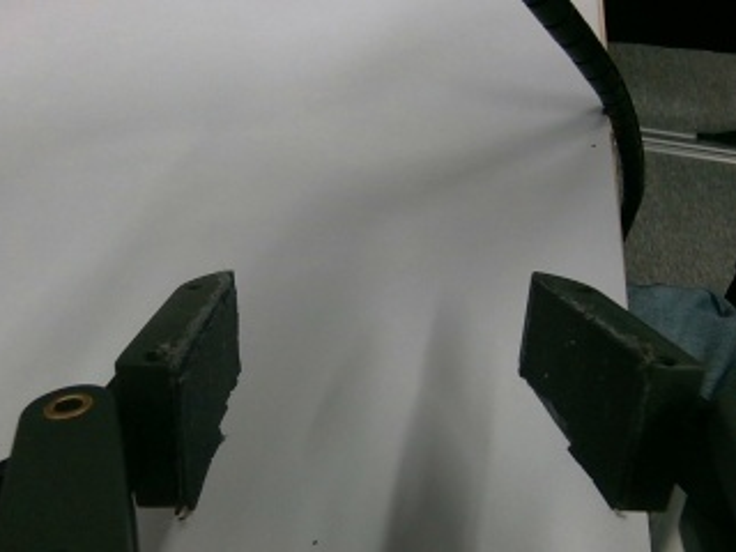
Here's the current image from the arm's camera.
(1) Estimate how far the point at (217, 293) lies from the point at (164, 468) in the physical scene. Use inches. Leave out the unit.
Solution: 1.2
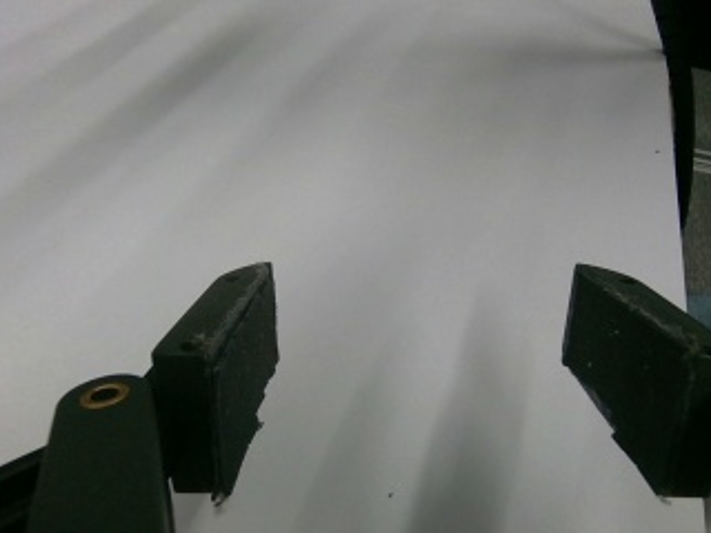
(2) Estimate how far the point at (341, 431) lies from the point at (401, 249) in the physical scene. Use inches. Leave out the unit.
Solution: 2.7
